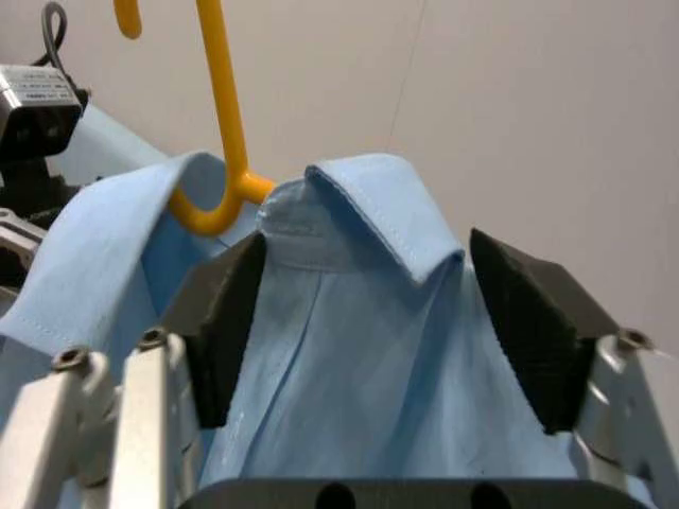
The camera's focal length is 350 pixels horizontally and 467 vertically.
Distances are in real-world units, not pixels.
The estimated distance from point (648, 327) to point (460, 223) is 10.4in.
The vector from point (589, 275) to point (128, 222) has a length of 22.0in.
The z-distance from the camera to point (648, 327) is 17.9in.
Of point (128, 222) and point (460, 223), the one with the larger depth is point (460, 223).
